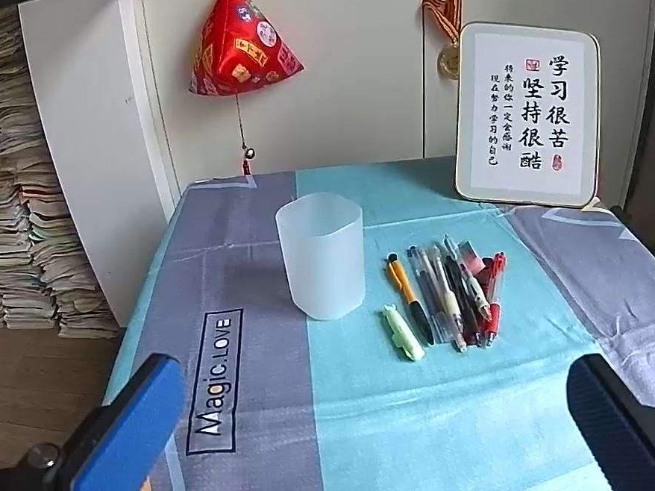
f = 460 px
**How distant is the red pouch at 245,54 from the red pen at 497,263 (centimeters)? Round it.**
49 centimeters.

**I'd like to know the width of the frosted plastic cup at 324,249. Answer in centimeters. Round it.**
7 centimeters.

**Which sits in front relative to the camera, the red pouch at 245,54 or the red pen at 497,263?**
The red pen.

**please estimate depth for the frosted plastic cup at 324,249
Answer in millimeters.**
377 millimeters.

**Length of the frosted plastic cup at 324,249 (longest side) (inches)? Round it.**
5 inches.

